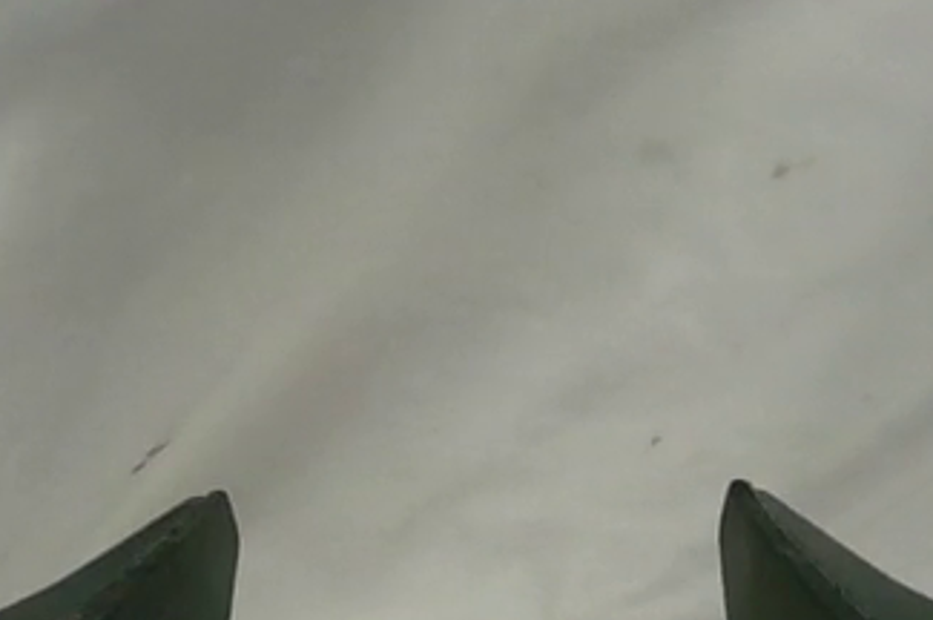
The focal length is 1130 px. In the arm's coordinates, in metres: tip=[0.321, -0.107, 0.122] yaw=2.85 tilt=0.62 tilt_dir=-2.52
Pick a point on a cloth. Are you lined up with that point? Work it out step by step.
Cloth: at (472, 124)
Spot straight below the gripper: (272, 288)
Error right in the picture: about 0.046 m
Error up in the picture: about 0.032 m
Picture right, in the arm's axes = (cos(yaw), sin(yaw)) = (cos(2.85), sin(2.85)) = (-0.958, 0.287)
Picture up, in the arm's axes = (-sin(yaw), cos(yaw)) = (-0.287, -0.958)
Move = error right * picture right + error up * picture up = 0.046 * (-0.958, 0.287) + 0.032 * (-0.287, -0.958) = (-0.053, -0.017) m
Goal = tip + move = (0.321, -0.107) + (-0.053, -0.017) = (0.268, -0.124) m
Length of the move = sqrt((-0.053)^2 + (-0.017)^2) = 0.056 m
Lined up (within 0.02 m)? 0.056 >= 0.02, so no
